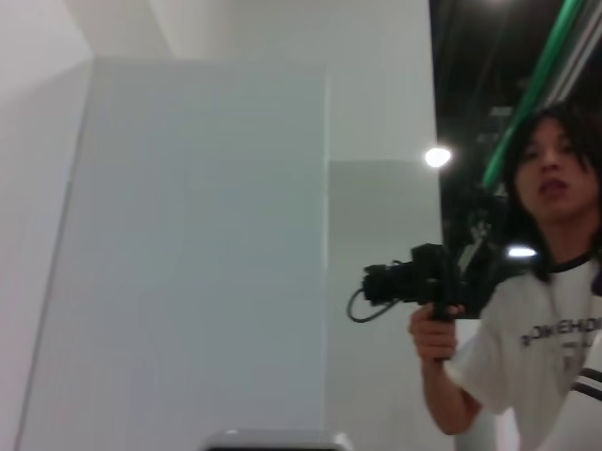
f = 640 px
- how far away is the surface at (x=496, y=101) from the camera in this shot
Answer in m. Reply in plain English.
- Measured from the camera, the surface at (x=496, y=101) is 5.331 meters away.
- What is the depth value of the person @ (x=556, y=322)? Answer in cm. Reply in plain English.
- The camera sees the person @ (x=556, y=322) at a depth of 106.0 centimeters.
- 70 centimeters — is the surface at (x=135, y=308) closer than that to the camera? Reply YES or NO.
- NO.
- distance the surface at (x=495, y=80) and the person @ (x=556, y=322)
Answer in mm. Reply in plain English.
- The vector from the surface at (x=495, y=80) to the person @ (x=556, y=322) has a length of 4361 millimeters.
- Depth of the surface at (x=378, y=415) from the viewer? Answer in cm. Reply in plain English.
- Relative to the camera, the surface at (x=378, y=415) sits at a depth of 182.6 centimeters.
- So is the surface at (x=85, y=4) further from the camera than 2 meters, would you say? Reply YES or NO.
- NO.
